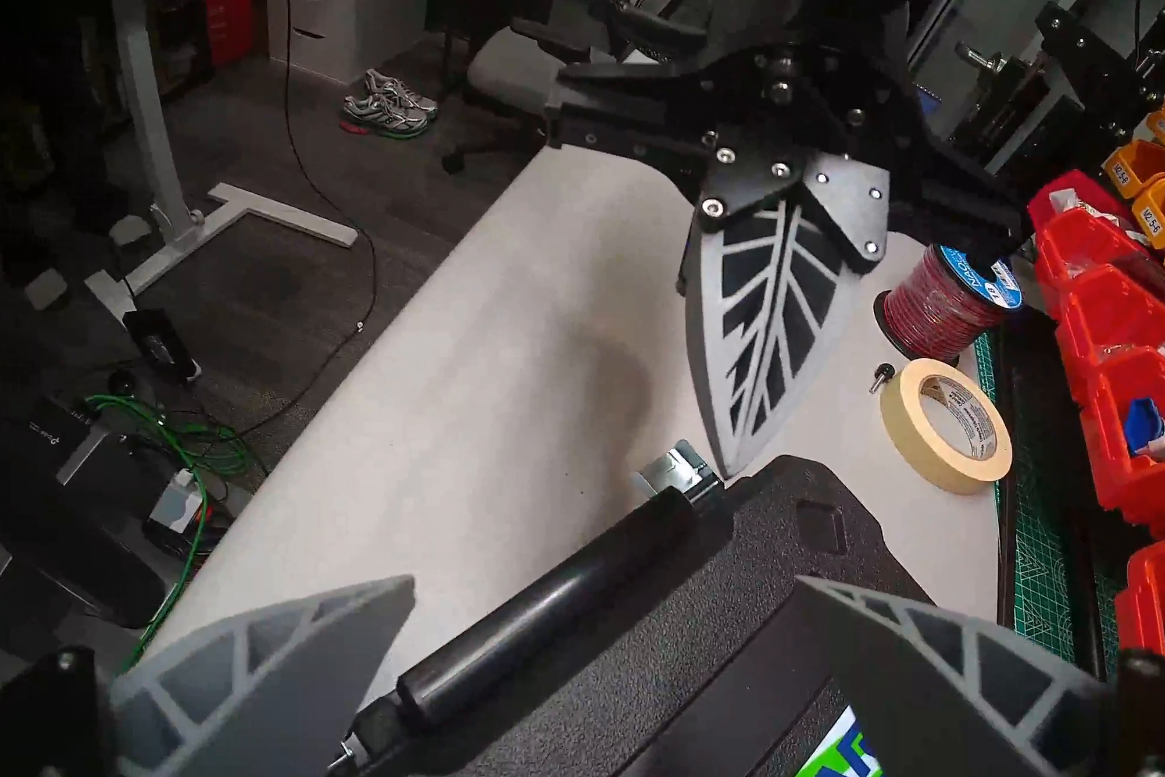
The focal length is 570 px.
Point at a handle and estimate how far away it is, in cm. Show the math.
Location: (556, 601)
Edges: (404, 713), (691, 509)
Span in the image = √((691 − 404)² + (713 − 509)²) = 352 px
Physical span ≈ 11.5 cm
Depth = focal length × physical span ÷ span in the image = 570 × 11.5 ÷ 352 = 18.6 cm
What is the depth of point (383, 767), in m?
0.14
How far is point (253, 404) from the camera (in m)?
1.19
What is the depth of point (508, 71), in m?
1.46
